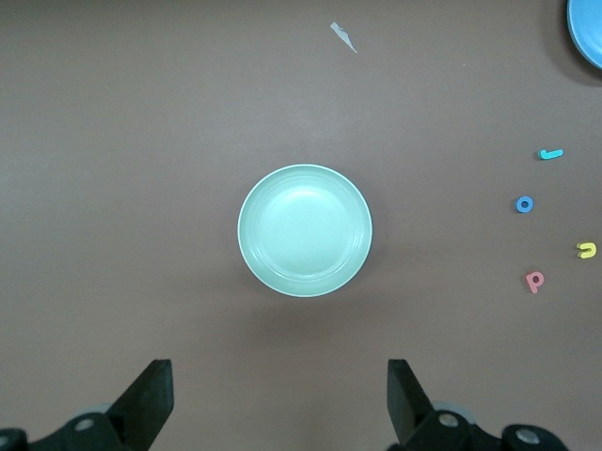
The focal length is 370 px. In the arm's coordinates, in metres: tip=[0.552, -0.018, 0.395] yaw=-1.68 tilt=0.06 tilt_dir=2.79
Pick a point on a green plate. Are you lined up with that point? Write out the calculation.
Green plate: at (304, 220)
Going straight down, the gripper lands at: (301, 232)
Offset right in the picture: about 0.005 m
Offset up in the picture: about 0.018 m
Picture right, in the arm's axes = (cos(yaw), sin(yaw)) = (cos(-1.68), sin(-1.68)) = (-0.109, -0.994)
Picture up, in the arm's axes = (-sin(yaw), cos(yaw)) = (0.994, -0.109)
Move = offset right * picture right + offset up * picture up = 0.005 * (-0.109, -0.994) + 0.018 * (0.994, -0.109) = (0.017, -0.007) m
New position = tip + move = (0.552, -0.018) + (0.017, -0.007) = (0.569, -0.025) m
Distance to move = sqrt(0.017^2 + (-0.007)^2) = 0.018 m
Lined up (within 0.02 m)? 0.018 < 0.02, so yes
